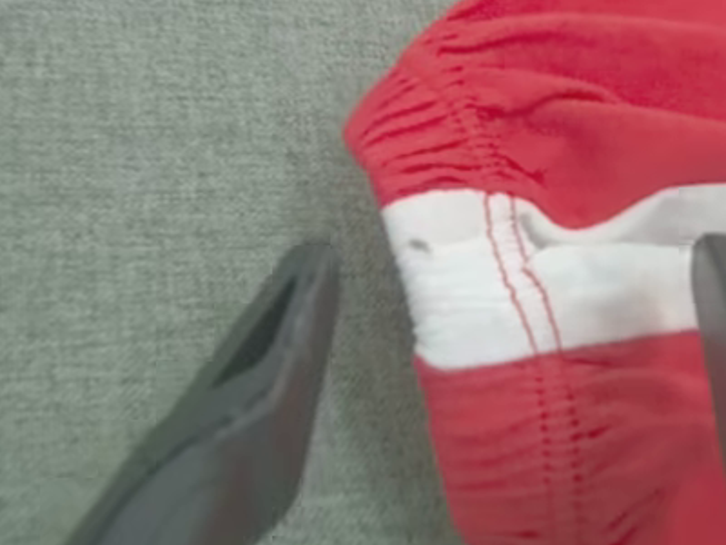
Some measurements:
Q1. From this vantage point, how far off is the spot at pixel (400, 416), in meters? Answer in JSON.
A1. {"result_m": 0.136}

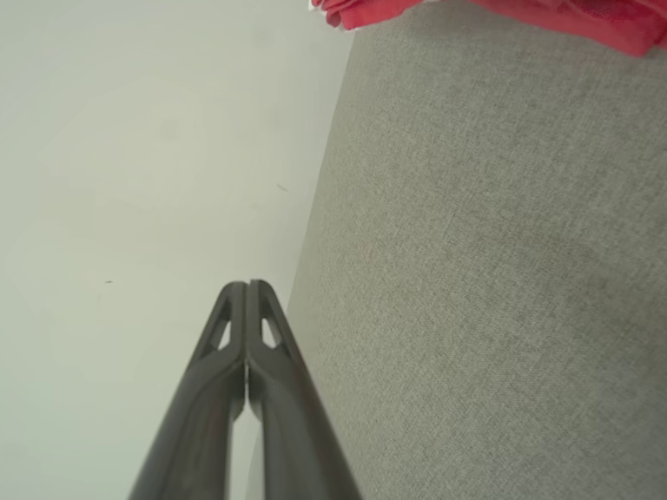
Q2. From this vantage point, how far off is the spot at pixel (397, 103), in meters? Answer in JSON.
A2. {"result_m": 0.313}

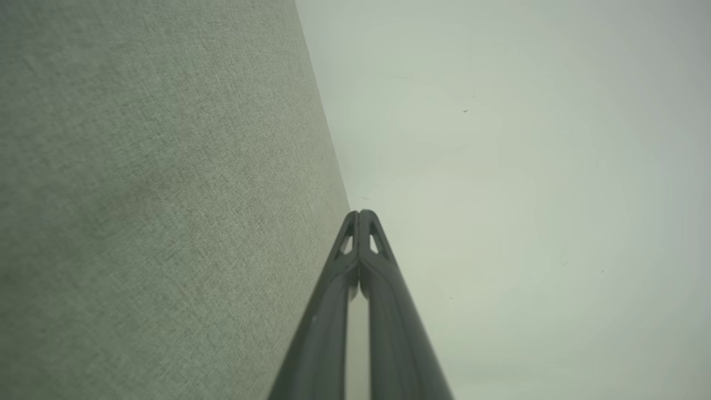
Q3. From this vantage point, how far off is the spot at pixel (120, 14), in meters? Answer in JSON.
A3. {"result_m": 0.132}

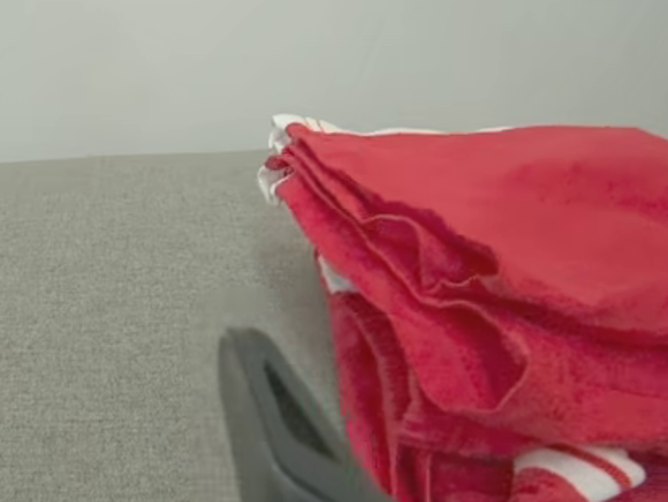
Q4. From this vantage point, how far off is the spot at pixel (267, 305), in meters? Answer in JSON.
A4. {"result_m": 0.320}

